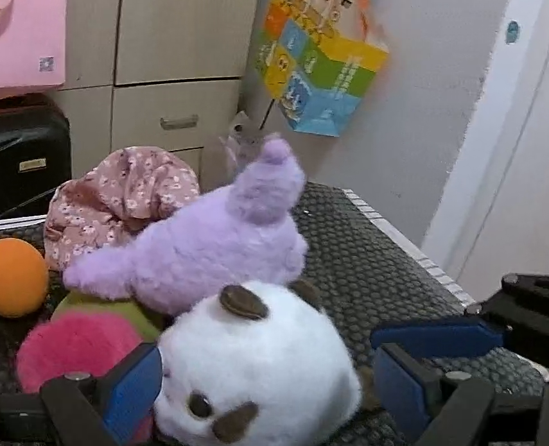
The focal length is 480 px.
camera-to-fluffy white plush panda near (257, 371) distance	15.6 centimetres
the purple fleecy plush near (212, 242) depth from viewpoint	17.7 centimetres
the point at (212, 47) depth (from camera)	109.4 centimetres
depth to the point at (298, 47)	82.7 centimetres
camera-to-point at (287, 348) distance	16.4 centimetres
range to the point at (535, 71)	67.6 centimetres
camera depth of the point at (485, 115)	68.2 centimetres
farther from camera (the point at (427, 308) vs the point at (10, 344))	the point at (427, 308)
